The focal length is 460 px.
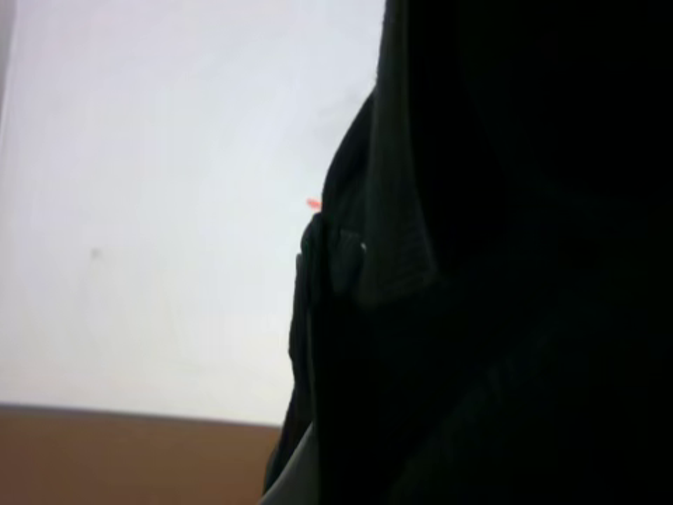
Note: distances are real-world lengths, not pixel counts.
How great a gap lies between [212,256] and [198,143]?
0.332ft

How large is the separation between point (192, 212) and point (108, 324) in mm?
154

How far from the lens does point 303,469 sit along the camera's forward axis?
6.8 cm

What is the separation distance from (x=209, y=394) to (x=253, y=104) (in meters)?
0.356

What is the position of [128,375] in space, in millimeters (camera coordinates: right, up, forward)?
(-205, -122, 472)

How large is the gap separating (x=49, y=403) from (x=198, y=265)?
264mm

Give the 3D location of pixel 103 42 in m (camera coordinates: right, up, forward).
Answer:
(-0.120, 0.109, 0.247)

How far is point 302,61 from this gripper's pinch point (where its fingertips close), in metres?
0.220

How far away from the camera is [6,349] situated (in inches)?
16.62

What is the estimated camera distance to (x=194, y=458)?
52.4 cm

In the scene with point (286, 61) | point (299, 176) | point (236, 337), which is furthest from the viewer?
point (236, 337)

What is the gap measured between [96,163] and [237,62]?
114 millimetres

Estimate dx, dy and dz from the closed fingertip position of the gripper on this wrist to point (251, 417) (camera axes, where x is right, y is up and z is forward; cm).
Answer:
(-11.1, -16.7, 47.3)

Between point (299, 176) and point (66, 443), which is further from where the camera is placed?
point (66, 443)

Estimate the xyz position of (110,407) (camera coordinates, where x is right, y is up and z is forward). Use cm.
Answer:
(-24.2, -16.7, 51.4)

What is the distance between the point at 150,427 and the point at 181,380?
0.260 ft

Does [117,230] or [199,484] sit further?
[199,484]

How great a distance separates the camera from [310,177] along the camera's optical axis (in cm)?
32.0

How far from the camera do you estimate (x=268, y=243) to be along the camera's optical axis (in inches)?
14.27

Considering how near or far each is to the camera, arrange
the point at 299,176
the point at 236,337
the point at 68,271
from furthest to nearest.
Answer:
1. the point at 236,337
2. the point at 68,271
3. the point at 299,176

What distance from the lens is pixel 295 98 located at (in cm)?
27.7

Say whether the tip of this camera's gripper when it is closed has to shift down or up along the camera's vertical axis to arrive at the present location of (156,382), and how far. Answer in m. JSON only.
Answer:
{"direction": "down", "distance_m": 0.100}

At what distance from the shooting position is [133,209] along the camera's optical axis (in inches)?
12.88

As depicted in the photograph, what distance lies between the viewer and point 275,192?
1.071 ft

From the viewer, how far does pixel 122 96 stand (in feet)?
0.879

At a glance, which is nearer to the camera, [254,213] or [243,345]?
[254,213]
